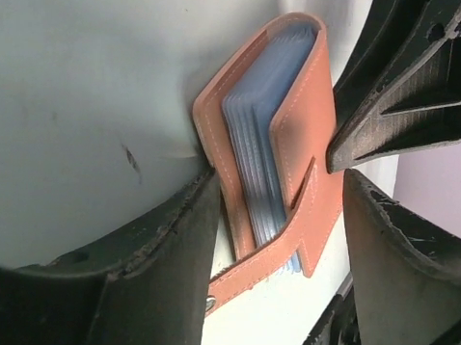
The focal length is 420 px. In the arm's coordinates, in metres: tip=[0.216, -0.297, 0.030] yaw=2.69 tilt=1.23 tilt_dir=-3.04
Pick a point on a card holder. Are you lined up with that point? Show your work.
Card holder: pixel (304, 120)
Going straight down, the gripper lands at: (280, 179)
Offset right in the image: about 0.015 m
Offset up in the image: about 0.018 m
Image right, in the arm's axes = (cos(yaw), sin(yaw)) = (cos(2.69), sin(2.69)) = (-0.900, 0.436)
Image up, in the arm's axes = (-sin(yaw), cos(yaw)) = (-0.436, -0.900)
Move = offset right * image right + offset up * image up = 0.015 * (-0.900, 0.436) + 0.018 * (-0.436, -0.900) = (-0.021, -0.010) m
New position = tip + move = (0.216, -0.297) + (-0.021, -0.010) = (0.195, -0.307) m
Distance to move = sqrt((-0.021)^2 + (-0.010)^2) = 0.023 m
Lined up (within 0.02 m)? 0.023 >= 0.02, so no
